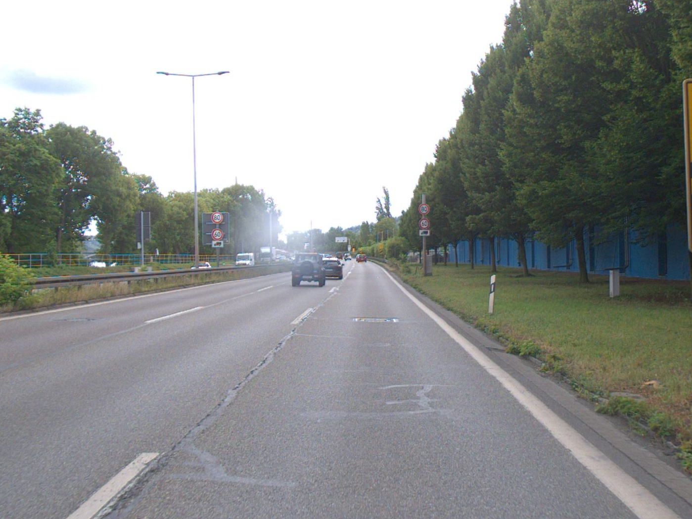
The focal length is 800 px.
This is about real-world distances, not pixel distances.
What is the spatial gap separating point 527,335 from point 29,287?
13.0 meters

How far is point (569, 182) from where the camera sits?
22.9 m

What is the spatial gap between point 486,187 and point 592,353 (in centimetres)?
2539

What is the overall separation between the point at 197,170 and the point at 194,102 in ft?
12.1

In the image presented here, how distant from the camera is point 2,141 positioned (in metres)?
65.4

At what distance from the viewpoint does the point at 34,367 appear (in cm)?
1104

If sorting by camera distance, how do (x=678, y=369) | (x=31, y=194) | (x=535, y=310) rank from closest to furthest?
(x=678, y=369) < (x=535, y=310) < (x=31, y=194)

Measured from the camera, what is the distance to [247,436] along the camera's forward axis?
6.91 meters

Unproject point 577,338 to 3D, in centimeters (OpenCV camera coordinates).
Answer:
(413, 134, 1404)

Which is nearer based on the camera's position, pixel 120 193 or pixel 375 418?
pixel 375 418

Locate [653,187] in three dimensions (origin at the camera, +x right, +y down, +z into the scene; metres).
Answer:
(8.91, -2.00, 22.74)

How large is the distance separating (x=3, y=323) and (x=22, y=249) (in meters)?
59.1

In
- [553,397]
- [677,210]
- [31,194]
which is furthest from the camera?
[31,194]

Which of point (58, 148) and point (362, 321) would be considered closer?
point (362, 321)

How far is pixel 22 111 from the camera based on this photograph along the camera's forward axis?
67089 millimetres

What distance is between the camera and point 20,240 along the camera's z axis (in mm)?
73771

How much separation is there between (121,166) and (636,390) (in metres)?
76.4

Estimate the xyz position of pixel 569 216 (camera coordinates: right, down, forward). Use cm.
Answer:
(655, -121, 2314)

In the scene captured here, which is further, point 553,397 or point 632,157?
point 632,157

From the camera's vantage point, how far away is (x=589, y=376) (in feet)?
32.1

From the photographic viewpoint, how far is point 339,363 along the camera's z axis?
37.6 feet

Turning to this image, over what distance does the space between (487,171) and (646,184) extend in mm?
12227

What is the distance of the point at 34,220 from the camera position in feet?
233
